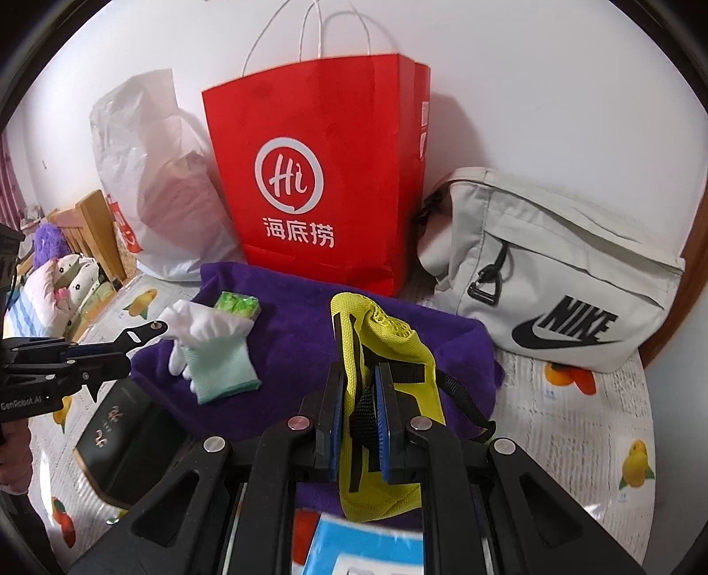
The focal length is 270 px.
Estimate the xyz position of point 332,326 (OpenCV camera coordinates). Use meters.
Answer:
(-0.031, 0.029, 0.304)

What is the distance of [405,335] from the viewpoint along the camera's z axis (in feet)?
0.44

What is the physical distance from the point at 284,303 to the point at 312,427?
0.858 feet

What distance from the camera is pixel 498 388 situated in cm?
24.7

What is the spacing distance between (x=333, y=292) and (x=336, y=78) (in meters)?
0.22

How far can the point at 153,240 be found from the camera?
0.28 metres

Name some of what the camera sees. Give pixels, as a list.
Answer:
- yellow mesh pouch (381, 350)

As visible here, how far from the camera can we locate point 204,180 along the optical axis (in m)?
0.33

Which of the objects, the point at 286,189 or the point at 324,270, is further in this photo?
the point at 324,270

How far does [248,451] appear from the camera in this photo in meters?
0.07

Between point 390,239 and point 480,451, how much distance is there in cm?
22.0

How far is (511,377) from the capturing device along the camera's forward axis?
25.6 centimetres

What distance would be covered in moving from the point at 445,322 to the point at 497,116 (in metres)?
0.25

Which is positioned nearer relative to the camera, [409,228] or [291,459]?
[291,459]

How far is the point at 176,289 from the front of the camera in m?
0.36

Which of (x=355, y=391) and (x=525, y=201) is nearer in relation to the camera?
(x=355, y=391)

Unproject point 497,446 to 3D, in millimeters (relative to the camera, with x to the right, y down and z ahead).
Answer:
(41, 43, 64)

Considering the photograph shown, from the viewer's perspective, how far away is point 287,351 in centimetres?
28.2
